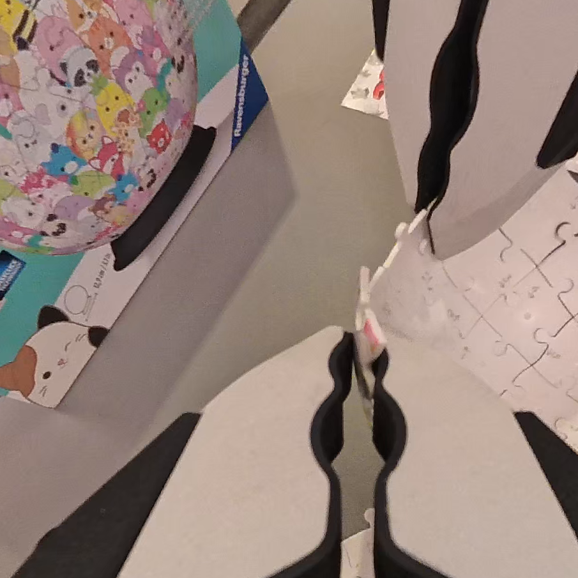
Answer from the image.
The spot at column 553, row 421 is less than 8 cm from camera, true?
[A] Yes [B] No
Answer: B
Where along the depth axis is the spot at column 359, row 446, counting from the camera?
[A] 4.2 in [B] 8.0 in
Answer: B
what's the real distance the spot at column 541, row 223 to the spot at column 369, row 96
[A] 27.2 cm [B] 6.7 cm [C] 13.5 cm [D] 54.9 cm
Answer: C
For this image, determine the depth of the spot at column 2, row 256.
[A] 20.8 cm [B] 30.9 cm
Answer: A
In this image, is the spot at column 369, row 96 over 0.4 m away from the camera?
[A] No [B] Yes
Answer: A
